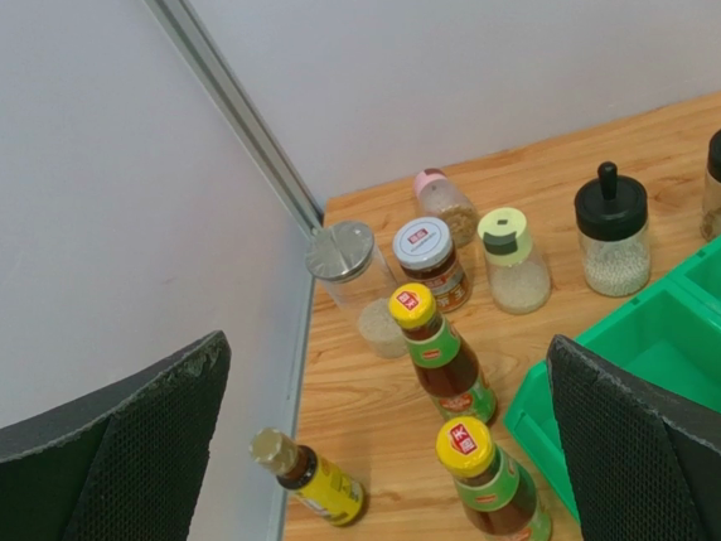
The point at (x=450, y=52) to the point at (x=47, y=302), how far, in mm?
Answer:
495 millimetres
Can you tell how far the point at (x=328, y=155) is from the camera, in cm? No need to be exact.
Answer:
76 centimetres
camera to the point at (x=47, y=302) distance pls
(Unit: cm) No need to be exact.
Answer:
40 centimetres
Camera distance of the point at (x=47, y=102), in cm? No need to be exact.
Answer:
45 centimetres
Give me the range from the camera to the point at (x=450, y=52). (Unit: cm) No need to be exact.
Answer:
64 centimetres
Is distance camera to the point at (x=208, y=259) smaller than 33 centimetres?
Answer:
No
